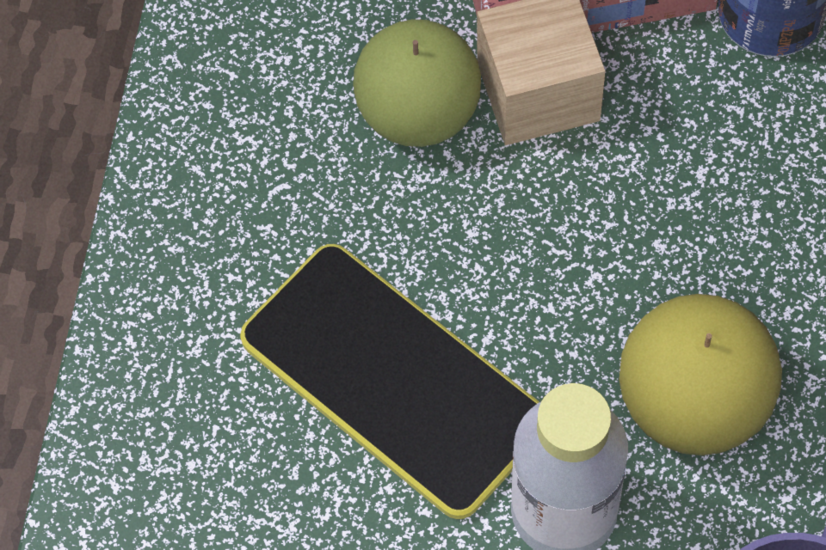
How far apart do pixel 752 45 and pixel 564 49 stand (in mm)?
104

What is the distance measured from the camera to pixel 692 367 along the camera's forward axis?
102.0cm

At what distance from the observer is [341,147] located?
114.4 centimetres

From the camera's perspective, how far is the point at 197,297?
1111 mm

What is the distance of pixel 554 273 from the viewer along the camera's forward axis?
3.650 feet

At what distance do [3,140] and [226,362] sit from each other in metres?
0.957

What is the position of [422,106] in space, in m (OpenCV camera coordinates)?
(0.004, -0.079, 1.098)

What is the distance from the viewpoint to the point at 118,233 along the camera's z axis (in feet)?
3.697

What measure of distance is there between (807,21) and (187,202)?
0.313 meters

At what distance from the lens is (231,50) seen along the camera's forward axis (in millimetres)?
1169

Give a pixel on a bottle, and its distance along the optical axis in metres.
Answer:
(568, 471), 0.971 metres

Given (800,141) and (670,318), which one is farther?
(800,141)

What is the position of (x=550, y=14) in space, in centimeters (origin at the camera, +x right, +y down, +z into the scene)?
(6.6, -12.5, 111.7)

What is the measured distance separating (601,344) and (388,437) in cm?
11.1

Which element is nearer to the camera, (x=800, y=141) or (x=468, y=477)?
(x=468, y=477)

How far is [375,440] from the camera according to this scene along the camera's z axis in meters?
1.070

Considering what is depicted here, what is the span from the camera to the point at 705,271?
3.646ft
